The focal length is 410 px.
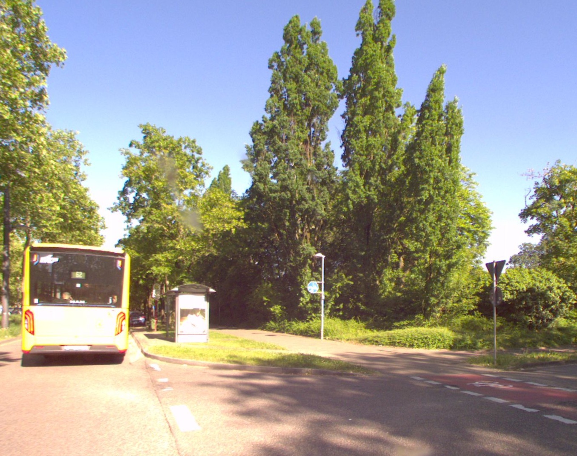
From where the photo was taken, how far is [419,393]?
724 centimetres

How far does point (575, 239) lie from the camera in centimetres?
2258

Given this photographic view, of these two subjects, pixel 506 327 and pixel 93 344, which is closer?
pixel 93 344

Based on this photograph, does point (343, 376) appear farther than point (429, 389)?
Yes

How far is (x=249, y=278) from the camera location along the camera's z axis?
39.4 meters

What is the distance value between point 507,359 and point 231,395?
32.2ft

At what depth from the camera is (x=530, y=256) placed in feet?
156

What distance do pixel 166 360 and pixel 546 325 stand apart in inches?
746

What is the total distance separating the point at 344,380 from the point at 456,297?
1509 centimetres

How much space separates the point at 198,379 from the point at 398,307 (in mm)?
19020

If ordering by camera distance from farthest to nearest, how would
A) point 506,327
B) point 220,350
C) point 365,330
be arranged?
point 365,330 > point 506,327 > point 220,350

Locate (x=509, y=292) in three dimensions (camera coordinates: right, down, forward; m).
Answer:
(11.07, 3.17, 19.98)

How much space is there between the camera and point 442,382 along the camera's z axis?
870 cm

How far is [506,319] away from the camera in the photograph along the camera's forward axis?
68.0 ft

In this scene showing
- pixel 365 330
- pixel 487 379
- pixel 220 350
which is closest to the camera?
pixel 487 379

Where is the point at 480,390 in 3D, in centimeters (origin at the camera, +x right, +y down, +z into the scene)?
(389, 320, 771)

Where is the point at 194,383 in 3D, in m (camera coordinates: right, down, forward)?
(-2.02, 3.26, 8.47)

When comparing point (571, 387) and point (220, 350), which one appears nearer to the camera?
point (571, 387)

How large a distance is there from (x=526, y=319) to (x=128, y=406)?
20.2 m

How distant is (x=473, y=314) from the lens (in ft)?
73.6

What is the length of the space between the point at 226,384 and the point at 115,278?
4921 millimetres

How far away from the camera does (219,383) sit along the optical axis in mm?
8398

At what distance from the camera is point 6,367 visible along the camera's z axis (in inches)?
431
